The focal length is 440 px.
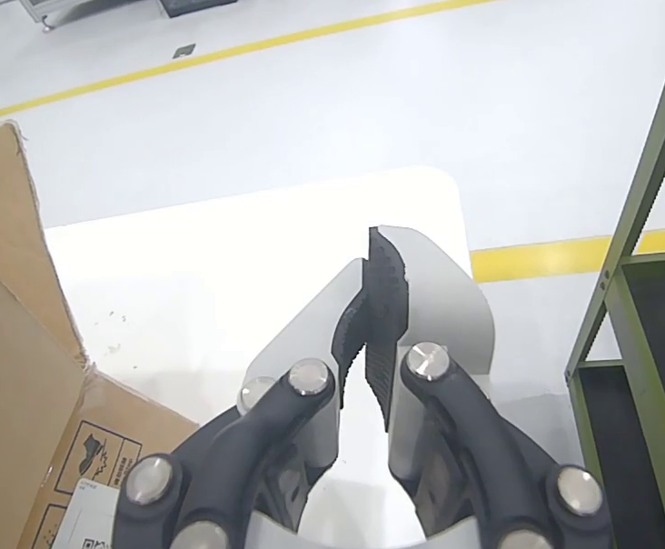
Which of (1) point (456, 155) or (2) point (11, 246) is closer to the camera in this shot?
(2) point (11, 246)

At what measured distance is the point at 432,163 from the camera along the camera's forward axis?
4.441 feet

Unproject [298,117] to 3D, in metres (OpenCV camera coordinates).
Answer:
(-0.152, -0.601, 1.704)

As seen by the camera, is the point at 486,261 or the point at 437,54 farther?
the point at 437,54

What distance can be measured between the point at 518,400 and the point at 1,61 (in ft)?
12.759

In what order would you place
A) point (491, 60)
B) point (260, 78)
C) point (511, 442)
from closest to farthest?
point (511, 442)
point (491, 60)
point (260, 78)

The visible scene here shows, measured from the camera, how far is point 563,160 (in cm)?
121.0

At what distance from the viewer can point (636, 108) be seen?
124.1 cm

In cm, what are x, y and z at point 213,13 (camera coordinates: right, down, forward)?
(-72.1, -151.4, 254.0)

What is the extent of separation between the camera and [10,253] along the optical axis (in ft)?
0.737

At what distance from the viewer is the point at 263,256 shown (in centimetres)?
46.6

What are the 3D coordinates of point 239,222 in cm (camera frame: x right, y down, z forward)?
(-11.0, -5.6, 50.4)

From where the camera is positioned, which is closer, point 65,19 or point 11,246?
point 11,246

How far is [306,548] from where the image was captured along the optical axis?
6.1 centimetres

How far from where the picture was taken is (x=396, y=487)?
0.302m

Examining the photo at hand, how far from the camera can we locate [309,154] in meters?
1.556

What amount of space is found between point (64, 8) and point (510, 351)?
402.2cm

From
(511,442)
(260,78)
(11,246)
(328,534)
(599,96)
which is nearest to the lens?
(511,442)

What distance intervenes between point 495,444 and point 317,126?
1.666m

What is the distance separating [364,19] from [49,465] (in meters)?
2.234

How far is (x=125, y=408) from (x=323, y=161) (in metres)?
1.341

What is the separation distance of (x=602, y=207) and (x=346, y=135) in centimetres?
88.1

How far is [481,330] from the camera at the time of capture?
0.103 metres
